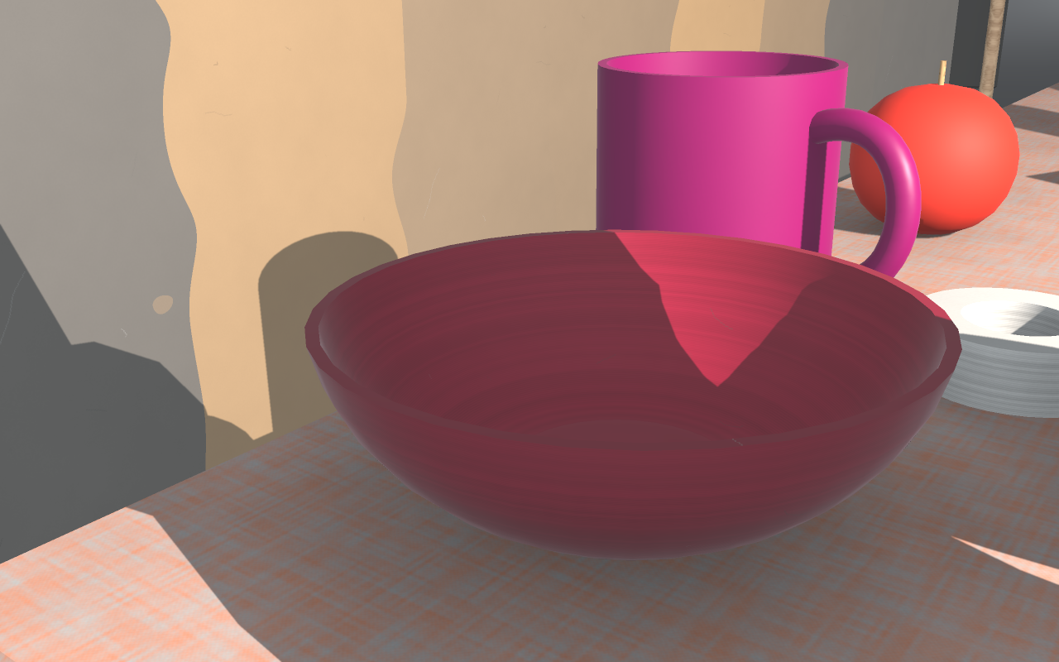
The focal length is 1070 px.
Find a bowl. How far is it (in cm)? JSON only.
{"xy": [631, 378], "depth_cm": 30.1}
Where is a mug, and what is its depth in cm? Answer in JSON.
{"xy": [742, 150], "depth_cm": 32.6}
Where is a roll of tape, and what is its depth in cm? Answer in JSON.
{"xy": [1003, 357], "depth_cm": 29.3}
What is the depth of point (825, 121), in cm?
32.6
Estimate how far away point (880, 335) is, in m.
0.262
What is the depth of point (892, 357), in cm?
25.4
